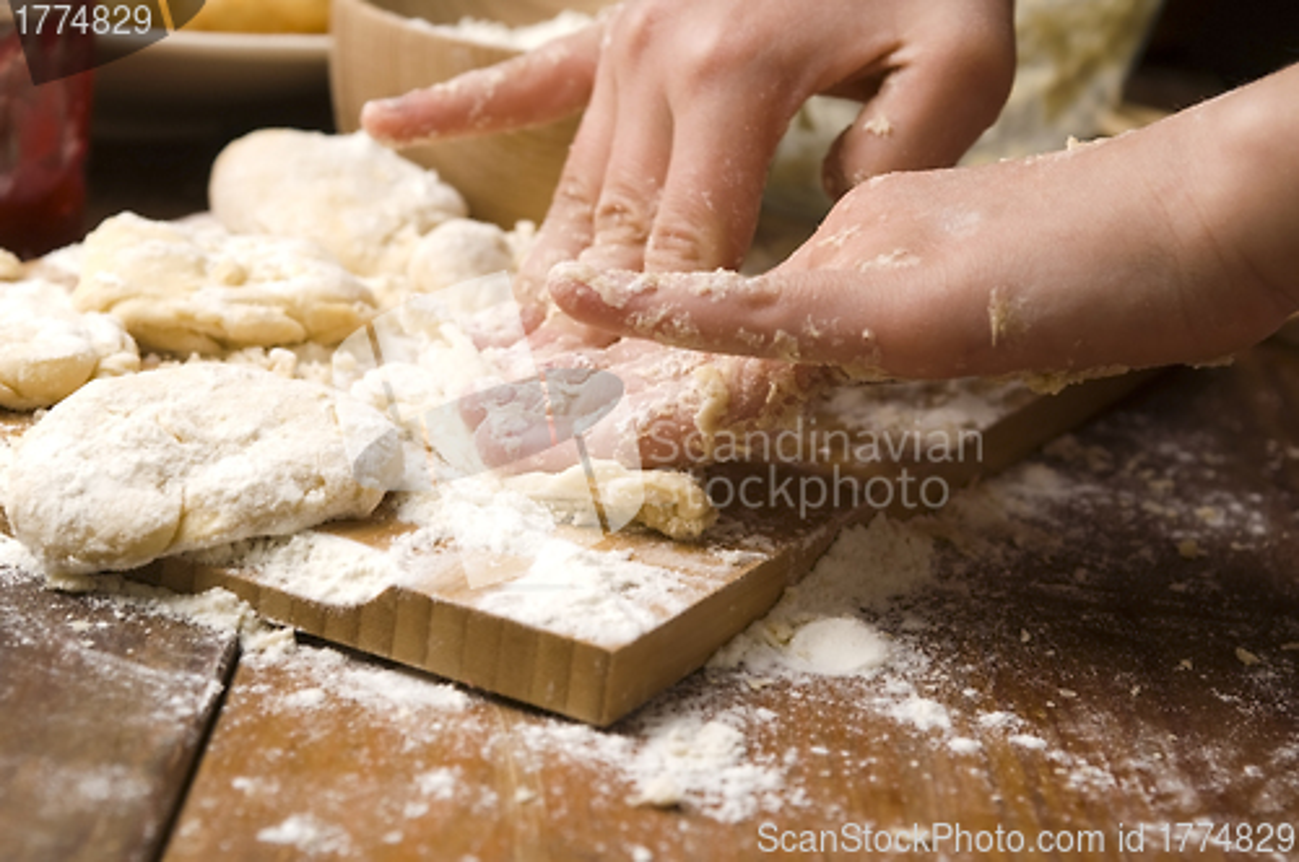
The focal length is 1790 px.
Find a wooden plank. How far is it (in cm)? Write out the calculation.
Location: (679, 632)
Edge pixels: (141, 577), (1147, 375)
Apparent size = sqrt((1147 - 141)^2 + (577 - 375)^2) = 1026 px
Physical size: about 26.5 cm
Depth = focal length * physical size / apparent size = 1790 * 26.5 / 1026 = 46.2 cm
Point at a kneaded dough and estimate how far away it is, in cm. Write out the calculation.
Location: (185, 468)
Edge pixels: (9, 494), (393, 432)
Apparent size = sqrt((393 - 9)^2 + (494 - 432)^2) = 389 px
Physical size: about 10.4 cm
Depth = focal length * physical size / apparent size = 1790 * 10.4 / 389 = 47.9 cm
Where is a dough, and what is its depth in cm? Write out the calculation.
Location: (216, 286)
Edge pixels: (81, 271), (375, 307)
Apparent size = sqrt((375 - 81)^2 + (307 - 271)^2) = 296 px
Physical size: about 9.5 cm
Depth = focal length * physical size / apparent size = 1790 * 9.5 / 296 = 57.4 cm
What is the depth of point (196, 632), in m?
0.467
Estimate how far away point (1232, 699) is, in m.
0.497
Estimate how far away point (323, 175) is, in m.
0.672
